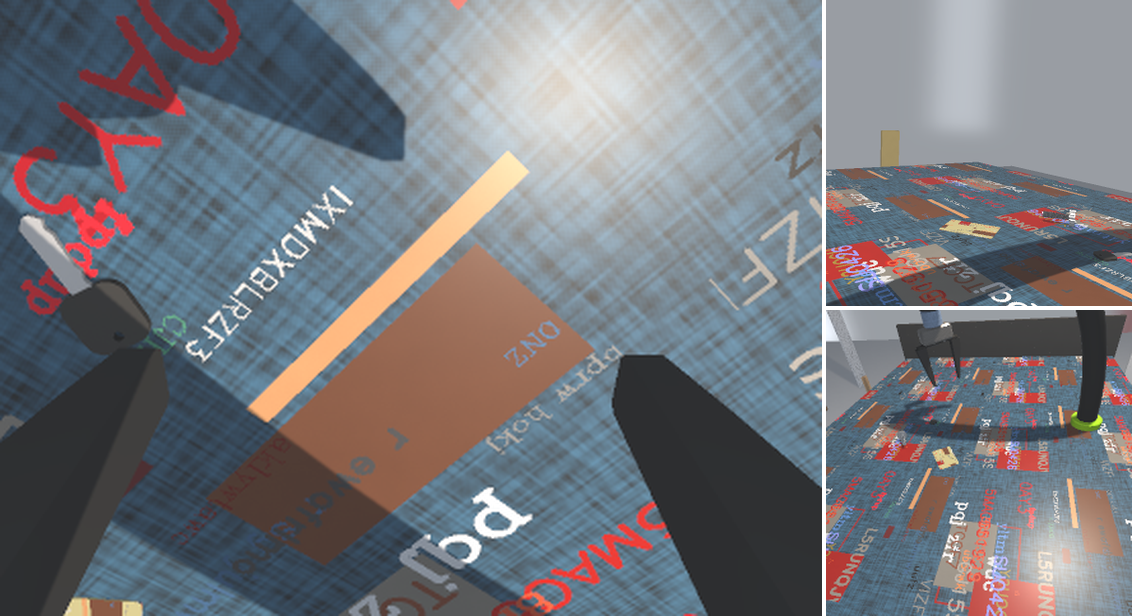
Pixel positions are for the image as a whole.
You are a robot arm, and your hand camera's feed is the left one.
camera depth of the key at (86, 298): 0.21 metres
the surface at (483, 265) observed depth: 0.22 metres
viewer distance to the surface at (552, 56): 0.19 metres
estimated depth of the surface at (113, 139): 0.19 metres
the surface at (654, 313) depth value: 0.24 metres
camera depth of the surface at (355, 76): 0.19 metres
